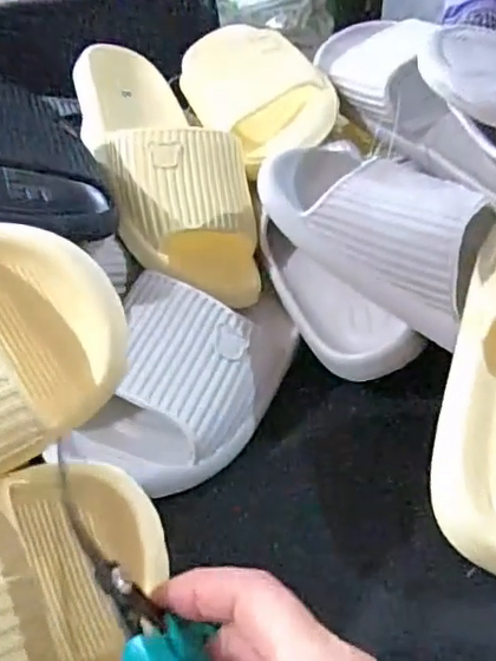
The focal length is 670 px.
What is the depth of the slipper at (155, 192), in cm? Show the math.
Edges: (123, 47), (224, 303)
Real span across the view ≈ 21.2 cm
Span in the image = √((224 - 123)² + (303 - 47)²) = 275 px
Distance = focal length · real span / span in the image = 670 · 21.2 / 275 = 51.7 cm
